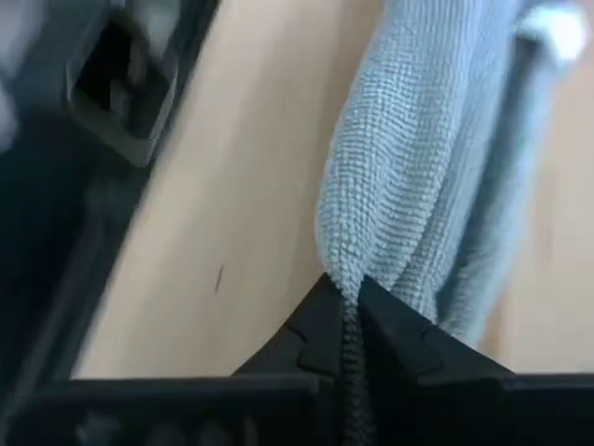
Q1. need distance point column 583, row 357 to point column 373, row 320
Answer in m. No need to be exact.
A1. 0.08 m

Q2. need distance point column 181, row 45 to point column 251, row 221
Answer in m. No need to be exact.
A2. 0.10 m

Q3. need distance point column 313, row 351 to point column 61, row 281
Answer in m. No need to be exact.
A3. 0.13 m

Q4. Please verify whether the lens is less than 0.08 m from point column 583, row 357. Write 1 for yes and 0 for no.
A4. 0

Q5. From where the camera stands, is point column 313, row 351 or point column 181, row 45 closer?
A5. point column 313, row 351

Q6. Give me the range from the camera to point column 61, row 281. Answer in m. No need to be exact.
A6. 0.15 m

Q7. What's the depth of point column 373, row 320 in this frame in m? No need to be exact.
A7. 0.08 m

